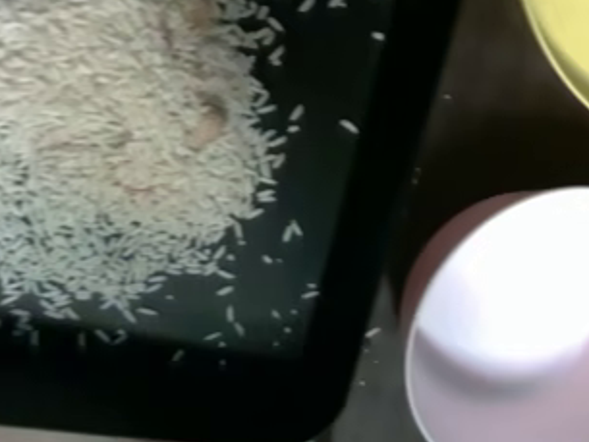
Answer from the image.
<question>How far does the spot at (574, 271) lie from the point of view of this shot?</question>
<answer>Close to 0.257 meters.</answer>
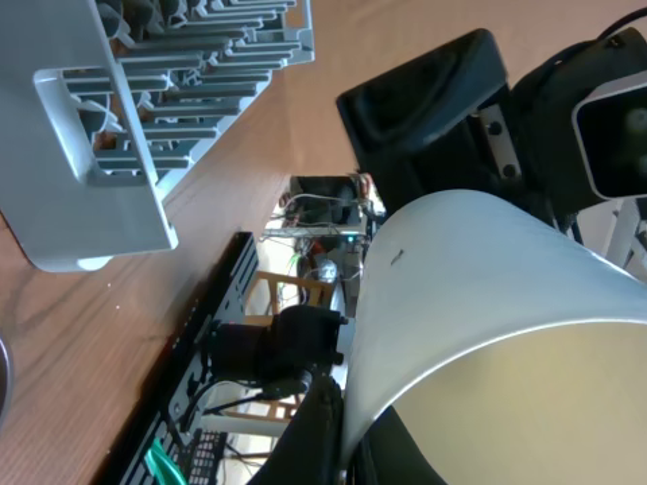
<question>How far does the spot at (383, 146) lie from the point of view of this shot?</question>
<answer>Close to 0.127 meters.</answer>
